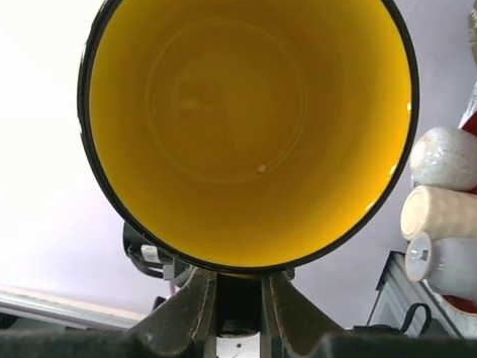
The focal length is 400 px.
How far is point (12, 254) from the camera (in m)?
0.84
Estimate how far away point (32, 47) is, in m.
0.70
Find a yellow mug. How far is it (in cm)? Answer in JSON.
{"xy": [249, 92], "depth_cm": 16.0}
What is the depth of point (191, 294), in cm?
10.1
